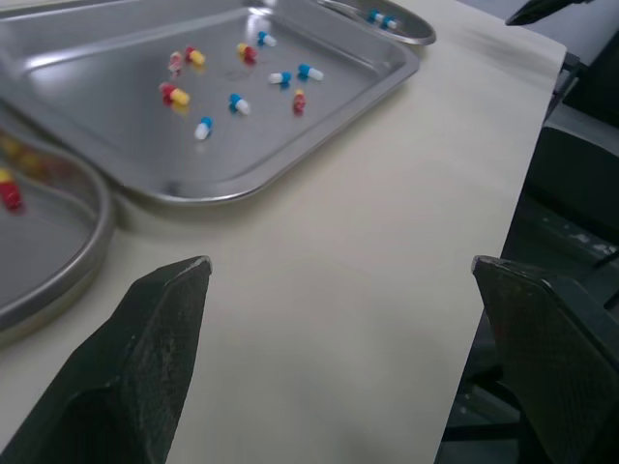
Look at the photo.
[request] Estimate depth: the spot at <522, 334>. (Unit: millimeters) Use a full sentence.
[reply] In camera coordinates, the spot at <522, 334> has a depth of 79 millimeters.
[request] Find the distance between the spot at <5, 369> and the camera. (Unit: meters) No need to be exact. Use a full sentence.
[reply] The camera sees the spot at <5, 369> at a depth of 0.13 meters.
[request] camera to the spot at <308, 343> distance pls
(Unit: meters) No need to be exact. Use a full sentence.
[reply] In this image, the depth of the spot at <308, 343> is roughly 0.16 meters.
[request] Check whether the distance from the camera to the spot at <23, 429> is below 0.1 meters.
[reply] yes
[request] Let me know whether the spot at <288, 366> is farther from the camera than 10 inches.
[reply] no
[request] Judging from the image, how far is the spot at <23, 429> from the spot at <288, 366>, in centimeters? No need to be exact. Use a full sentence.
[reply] From the spot at <23, 429> to the spot at <288, 366> it is 11 centimeters.
